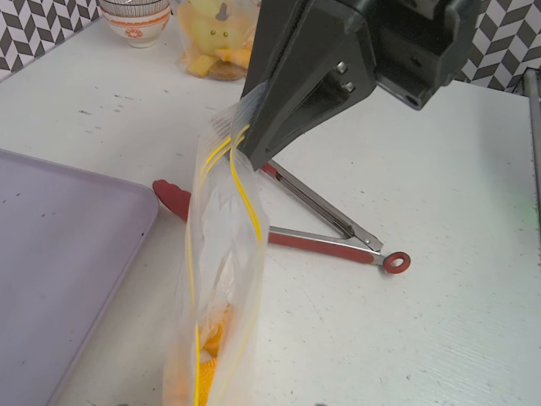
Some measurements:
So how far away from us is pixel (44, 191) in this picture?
35 centimeters
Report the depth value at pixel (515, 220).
42 centimeters
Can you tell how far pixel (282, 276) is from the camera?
33 centimeters
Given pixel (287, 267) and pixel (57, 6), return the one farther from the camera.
Pixel (57, 6)
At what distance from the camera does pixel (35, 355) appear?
25 centimeters
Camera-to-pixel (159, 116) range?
46 centimeters
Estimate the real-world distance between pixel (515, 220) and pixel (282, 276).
24 centimeters
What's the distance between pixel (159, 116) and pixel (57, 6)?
35 centimeters
